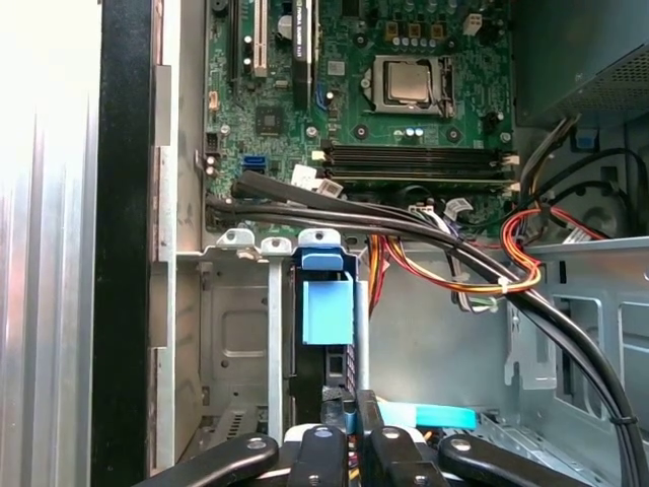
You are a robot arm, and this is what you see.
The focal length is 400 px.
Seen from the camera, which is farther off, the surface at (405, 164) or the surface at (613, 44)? The surface at (405, 164).
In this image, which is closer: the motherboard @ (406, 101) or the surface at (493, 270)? The surface at (493, 270).
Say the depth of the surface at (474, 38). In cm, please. 32.5 centimeters.
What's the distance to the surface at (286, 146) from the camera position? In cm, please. 30.8 centimeters.
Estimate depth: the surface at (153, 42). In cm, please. 14.8 centimeters.
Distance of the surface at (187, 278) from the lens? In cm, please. 27.0 centimeters.
